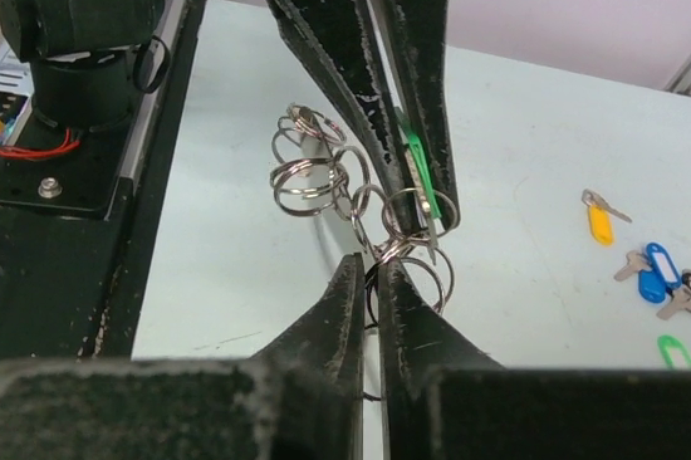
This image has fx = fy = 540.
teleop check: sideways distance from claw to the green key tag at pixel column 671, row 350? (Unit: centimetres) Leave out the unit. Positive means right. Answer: +23.5
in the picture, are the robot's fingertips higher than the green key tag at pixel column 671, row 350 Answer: yes
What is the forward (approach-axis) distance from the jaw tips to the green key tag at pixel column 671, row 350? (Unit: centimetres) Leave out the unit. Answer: 9.9
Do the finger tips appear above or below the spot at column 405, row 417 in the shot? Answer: above
